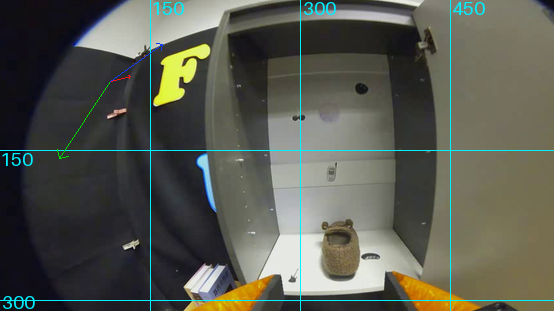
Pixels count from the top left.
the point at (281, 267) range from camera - 40 centimetres
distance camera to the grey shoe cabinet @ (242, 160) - 41 centimetres
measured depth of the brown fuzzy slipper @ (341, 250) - 34 centimetres
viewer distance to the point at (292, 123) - 58 centimetres
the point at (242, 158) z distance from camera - 42 centimetres
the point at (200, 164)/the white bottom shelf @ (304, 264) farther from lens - The point at (200, 164)
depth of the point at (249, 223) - 40 centimetres
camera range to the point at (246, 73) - 44 centimetres
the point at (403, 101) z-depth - 41 centimetres
